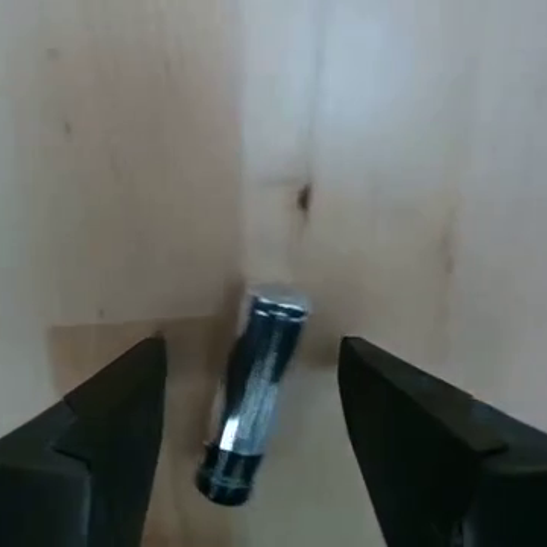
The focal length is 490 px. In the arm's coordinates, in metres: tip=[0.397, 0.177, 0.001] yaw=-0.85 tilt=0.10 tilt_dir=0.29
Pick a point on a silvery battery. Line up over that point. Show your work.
Silvery battery: pixel (251, 398)
Spot straight below the gripper: (250, 359)
Offset right in the picture ≈ 0.000 m
Offset up in the picture ≈ -0.004 m
Picture right, in the arm's axes = (cos(yaw), sin(yaw)) = (cos(-0.85), sin(-0.85)) = (0.660, -0.751)
Picture up, in the arm's axes = (-sin(yaw), cos(yaw)) = (0.751, 0.660)
Move = offset right × picture right + offset up × picture up = 0.000 × (0.660, -0.751) + (-0.004) × (0.751, 0.660) = (-0.003, -0.003) m
Goal = tip + move = (0.397, 0.177) + (-0.003, -0.003) = (0.394, 0.174) m
Length of the move = √((-0.003)² + (-0.003)²) = 0.004 m
Lined up already (within 0.02 m)? 0.004 < 0.02, so yes
